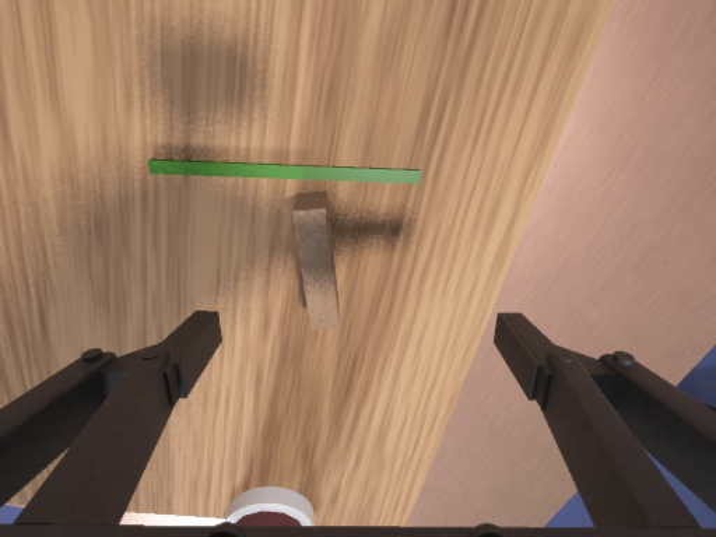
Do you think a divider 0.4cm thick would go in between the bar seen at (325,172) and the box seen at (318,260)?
yes
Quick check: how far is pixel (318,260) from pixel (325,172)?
6.0cm
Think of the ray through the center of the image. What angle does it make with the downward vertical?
25 degrees
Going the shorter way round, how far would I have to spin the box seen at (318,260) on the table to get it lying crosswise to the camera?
86 degrees
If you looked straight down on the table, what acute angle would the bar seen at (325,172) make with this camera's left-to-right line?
3 degrees
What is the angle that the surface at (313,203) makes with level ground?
89 degrees
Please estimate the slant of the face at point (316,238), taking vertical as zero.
90 degrees
